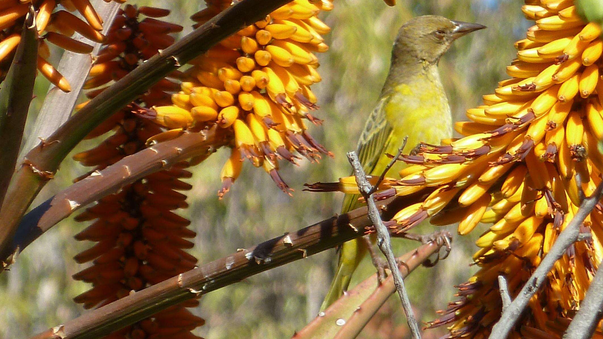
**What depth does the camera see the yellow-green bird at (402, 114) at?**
73.5 cm

